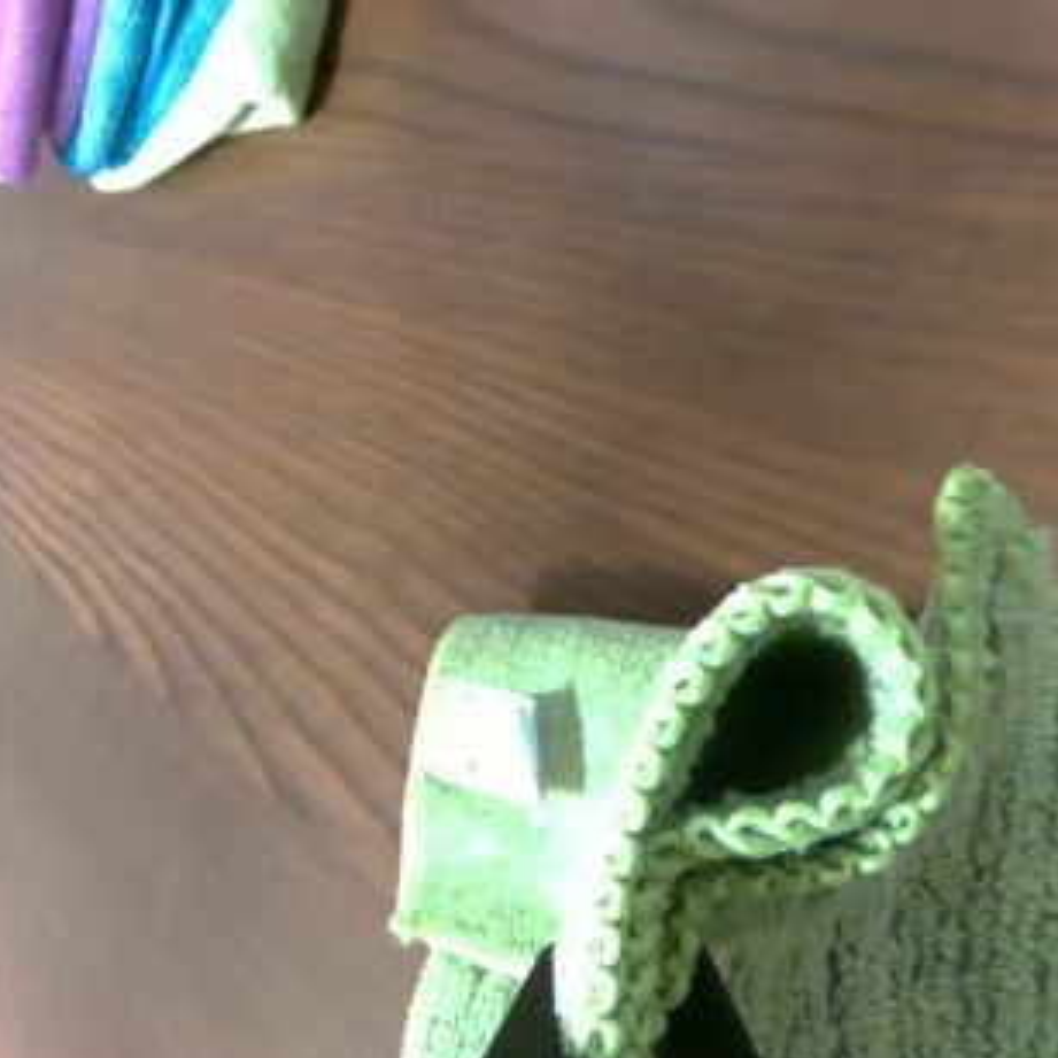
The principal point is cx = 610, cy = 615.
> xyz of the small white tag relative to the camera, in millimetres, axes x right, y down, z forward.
[-24, 28, 225]
